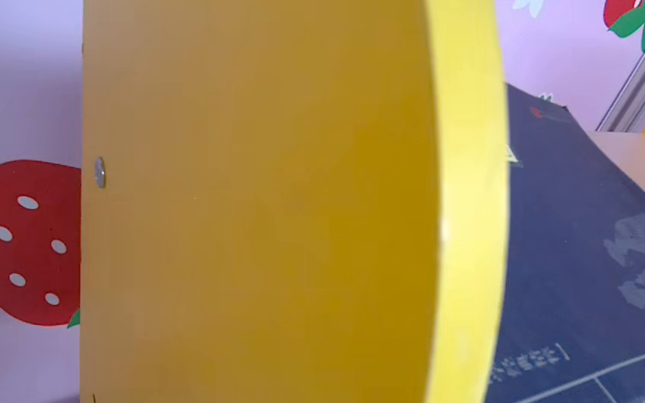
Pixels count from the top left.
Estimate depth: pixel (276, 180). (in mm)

The camera is 87 mm from pixel (276, 180).

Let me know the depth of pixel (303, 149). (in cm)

Roughly 7.9 cm.

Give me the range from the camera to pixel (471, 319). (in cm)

6.1 cm from the camera.

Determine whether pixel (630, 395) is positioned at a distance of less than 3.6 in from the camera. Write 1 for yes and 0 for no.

0

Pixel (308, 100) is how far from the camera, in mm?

Pixel (308, 100) sits about 78 mm away.

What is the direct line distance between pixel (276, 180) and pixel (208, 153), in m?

Straight line: 0.028 m.

